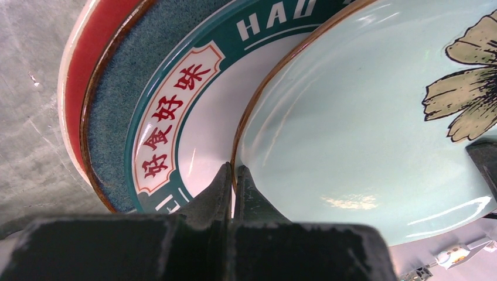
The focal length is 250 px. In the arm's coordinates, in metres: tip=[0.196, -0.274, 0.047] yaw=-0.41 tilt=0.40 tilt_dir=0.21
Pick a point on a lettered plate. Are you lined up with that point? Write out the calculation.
Lettered plate: pixel (209, 74)
Going straight down, the gripper lands at: (232, 159)
Gap right in the picture ≈ -0.011 m
Gap up in the picture ≈ 0.060 m
Picture right, in the arm's axes = (cos(yaw), sin(yaw)) = (cos(-0.41), sin(-0.41)) = (0.917, -0.399)
Picture up, in the arm's axes = (-sin(yaw), cos(yaw)) = (0.399, 0.917)
Move = gap right * picture right + gap up * picture up = -0.011 * (0.917, -0.399) + 0.060 * (0.399, 0.917) = (0.014, 0.059) m
New position = tip + move = (0.196, -0.274) + (0.014, 0.059) = (0.210, -0.215) m
Distance to move = sqrt(0.014^2 + 0.059^2) = 0.061 m
Lined up (within 0.02 m)? 0.061 >= 0.02, so no
